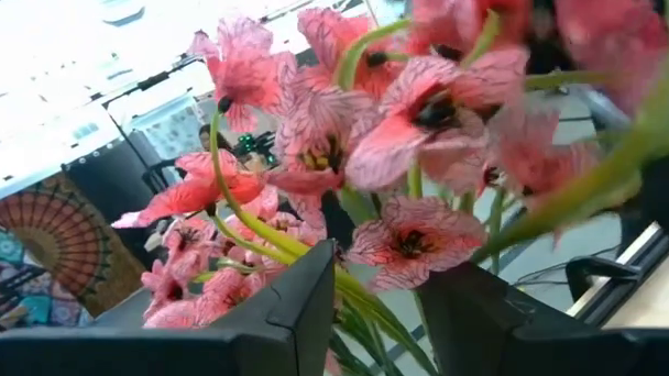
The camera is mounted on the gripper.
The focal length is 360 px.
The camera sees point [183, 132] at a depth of 11.7 feet.
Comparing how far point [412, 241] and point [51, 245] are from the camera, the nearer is point [412, 241].
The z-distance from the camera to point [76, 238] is 13.0 feet.
